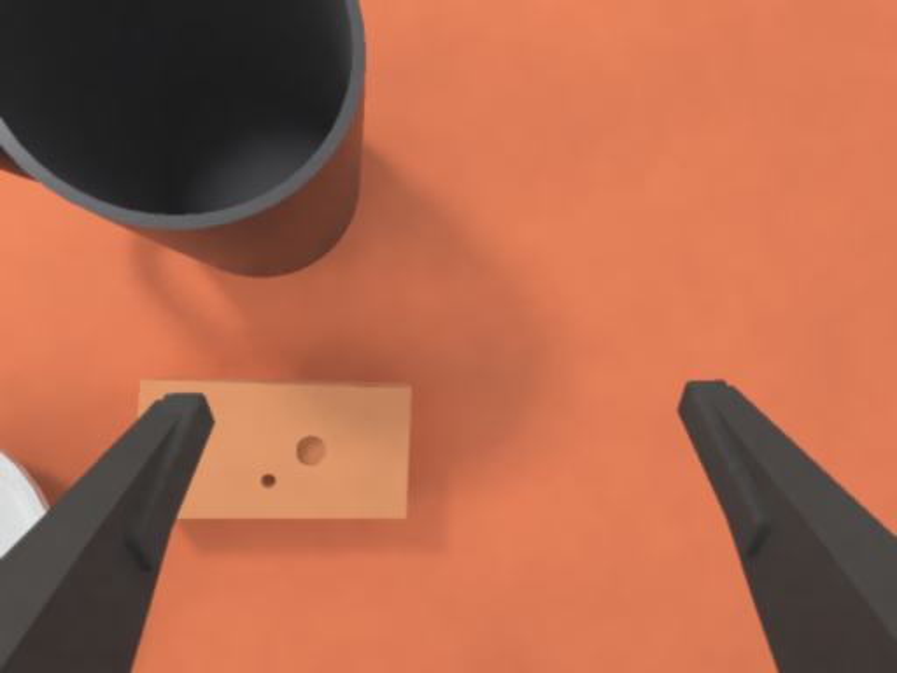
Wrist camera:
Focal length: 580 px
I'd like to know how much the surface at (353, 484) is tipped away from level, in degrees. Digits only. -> 0
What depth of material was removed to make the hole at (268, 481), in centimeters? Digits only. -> 0.5
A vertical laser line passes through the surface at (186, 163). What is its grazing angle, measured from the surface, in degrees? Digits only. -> 90
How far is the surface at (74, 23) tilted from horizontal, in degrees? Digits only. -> 89
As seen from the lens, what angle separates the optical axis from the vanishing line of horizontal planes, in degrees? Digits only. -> 82
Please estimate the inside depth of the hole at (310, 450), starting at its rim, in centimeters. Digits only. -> 0.5
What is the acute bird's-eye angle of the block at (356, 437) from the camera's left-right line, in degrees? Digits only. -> 2
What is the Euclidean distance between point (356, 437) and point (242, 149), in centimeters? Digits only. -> 12.1
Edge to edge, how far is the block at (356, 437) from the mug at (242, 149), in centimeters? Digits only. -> 3.9
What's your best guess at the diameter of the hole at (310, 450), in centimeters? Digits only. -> 1.1
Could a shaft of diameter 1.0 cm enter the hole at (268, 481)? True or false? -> false
